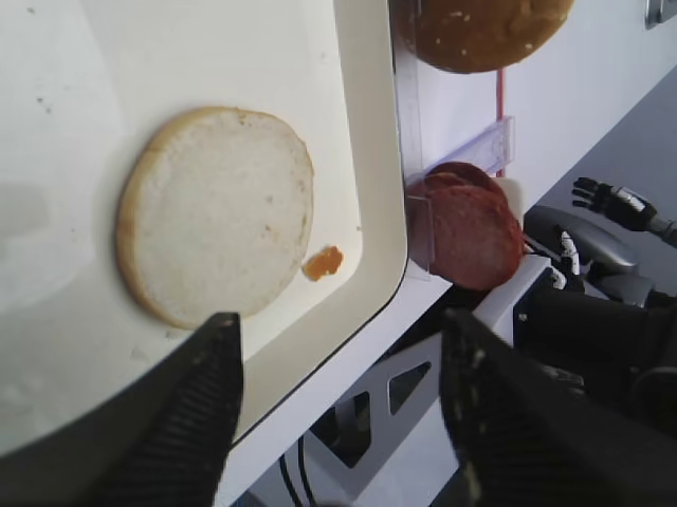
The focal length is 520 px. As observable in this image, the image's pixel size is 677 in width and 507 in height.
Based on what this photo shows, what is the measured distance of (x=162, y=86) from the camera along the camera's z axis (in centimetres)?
17.7

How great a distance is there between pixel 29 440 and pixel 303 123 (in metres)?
0.156

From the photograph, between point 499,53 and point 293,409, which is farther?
point 293,409

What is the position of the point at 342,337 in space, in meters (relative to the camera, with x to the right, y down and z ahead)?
(0.001, 0.052, 0.250)

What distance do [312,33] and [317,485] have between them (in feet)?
1.287

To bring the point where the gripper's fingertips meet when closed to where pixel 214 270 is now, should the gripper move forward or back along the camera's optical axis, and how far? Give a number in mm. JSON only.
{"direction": "forward", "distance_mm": 72}

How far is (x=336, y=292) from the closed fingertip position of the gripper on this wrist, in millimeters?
154

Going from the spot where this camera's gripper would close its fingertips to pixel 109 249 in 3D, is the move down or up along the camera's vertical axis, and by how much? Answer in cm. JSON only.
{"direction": "up", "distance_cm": 2.1}

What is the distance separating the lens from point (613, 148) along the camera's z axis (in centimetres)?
136.0

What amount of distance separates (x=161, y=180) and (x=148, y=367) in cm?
7.4

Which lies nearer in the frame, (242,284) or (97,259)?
(97,259)

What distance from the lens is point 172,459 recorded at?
7.4 cm

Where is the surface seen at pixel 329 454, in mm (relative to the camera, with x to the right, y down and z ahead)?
(-9, 210, 486)

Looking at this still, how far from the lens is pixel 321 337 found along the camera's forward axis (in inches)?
9.78

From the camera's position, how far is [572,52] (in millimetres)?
501

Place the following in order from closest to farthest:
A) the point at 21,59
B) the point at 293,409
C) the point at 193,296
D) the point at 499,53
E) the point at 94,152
the point at 21,59 → the point at 94,152 → the point at 193,296 → the point at 499,53 → the point at 293,409

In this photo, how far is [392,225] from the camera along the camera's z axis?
0.901 feet

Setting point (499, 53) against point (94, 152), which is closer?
point (94, 152)

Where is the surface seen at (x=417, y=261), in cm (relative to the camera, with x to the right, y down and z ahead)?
(4.4, 1.8, 29.4)

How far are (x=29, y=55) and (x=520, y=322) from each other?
393mm

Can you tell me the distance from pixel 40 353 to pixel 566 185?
1317mm

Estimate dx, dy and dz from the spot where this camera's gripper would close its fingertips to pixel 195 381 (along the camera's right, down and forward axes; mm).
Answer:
(-25, -3, -35)

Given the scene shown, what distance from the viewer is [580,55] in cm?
52.0

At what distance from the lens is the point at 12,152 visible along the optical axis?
0.480ft

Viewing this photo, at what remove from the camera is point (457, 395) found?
0.106m

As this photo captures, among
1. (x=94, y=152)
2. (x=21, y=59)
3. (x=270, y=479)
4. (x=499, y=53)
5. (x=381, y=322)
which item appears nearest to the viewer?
(x=21, y=59)

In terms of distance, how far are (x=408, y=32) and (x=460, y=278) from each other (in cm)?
13.2
